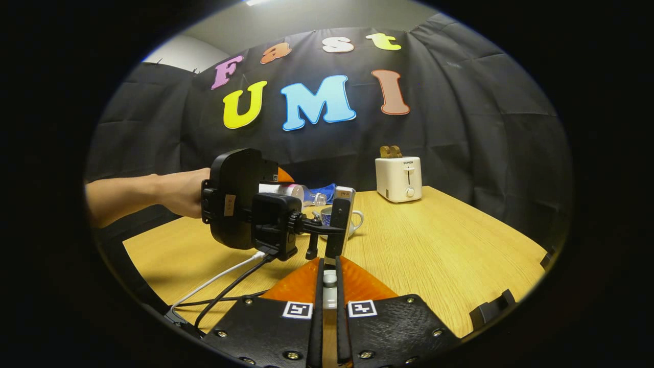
Operator: What's the additional depth of the surface at (x=386, y=130) compared with the small white teapot lid at pixel (x=329, y=290)? (Unit: cm)
Robot: Roughly 59.1 cm.
Operator: What's the camera's distance to the wooden table at pixel (x=450, y=256)? (Unit: cm)
Robot: Roughly 19.3 cm.
Operator: Looking at this photo, what's the depth of the white toaster at pixel (x=399, y=178)? (Unit: cm)
Robot: Roughly 49.4 cm.
Operator: Depth to the surface at (x=269, y=284), please. (Unit: cm)
Robot: Roughly 19.7 cm.
Operator: How much distance separates the camera from the surface at (x=444, y=248)? (Unit: cm)
Robot: Roughly 22.1 cm.
